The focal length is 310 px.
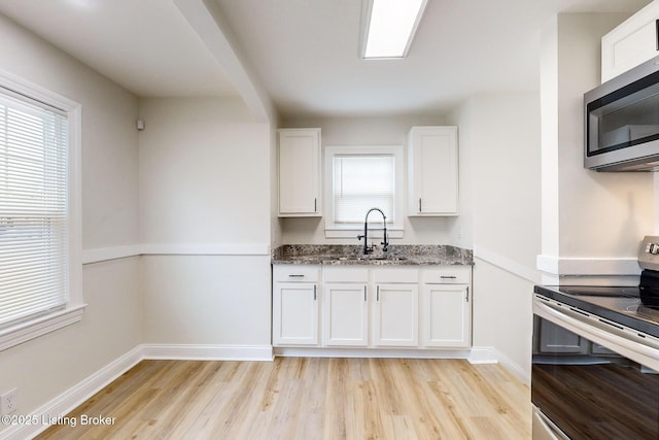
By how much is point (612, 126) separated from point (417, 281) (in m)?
1.78

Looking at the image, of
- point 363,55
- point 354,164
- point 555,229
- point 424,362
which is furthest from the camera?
point 354,164

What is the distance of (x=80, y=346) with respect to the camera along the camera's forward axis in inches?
86.9

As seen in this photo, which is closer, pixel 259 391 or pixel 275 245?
pixel 259 391

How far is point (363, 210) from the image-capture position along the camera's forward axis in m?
3.52

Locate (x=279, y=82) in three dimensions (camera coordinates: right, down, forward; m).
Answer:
(-0.42, -1.16, 2.59)

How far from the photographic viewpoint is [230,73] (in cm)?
207

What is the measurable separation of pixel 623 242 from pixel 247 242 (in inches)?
105

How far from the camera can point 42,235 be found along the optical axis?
6.48 feet

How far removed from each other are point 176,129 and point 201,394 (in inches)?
90.3

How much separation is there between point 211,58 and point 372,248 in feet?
7.75

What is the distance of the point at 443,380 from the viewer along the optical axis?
2.47 meters

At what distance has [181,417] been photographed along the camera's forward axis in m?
2.01

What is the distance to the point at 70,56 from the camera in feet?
7.02

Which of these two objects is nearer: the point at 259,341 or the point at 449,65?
the point at 449,65

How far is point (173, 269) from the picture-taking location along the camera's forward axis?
289 cm

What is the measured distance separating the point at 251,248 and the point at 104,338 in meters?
1.33

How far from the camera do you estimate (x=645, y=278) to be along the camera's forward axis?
1.54 meters

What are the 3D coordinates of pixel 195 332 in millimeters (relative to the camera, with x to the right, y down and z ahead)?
(-1261, 1054, 2875)

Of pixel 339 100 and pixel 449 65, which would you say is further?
pixel 339 100

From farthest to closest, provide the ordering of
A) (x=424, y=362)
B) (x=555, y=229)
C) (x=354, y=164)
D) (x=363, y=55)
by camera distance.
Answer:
(x=354, y=164) → (x=424, y=362) → (x=363, y=55) → (x=555, y=229)

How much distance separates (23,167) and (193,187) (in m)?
1.18

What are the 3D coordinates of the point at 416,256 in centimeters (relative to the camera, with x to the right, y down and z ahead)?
(96, 40, 340)
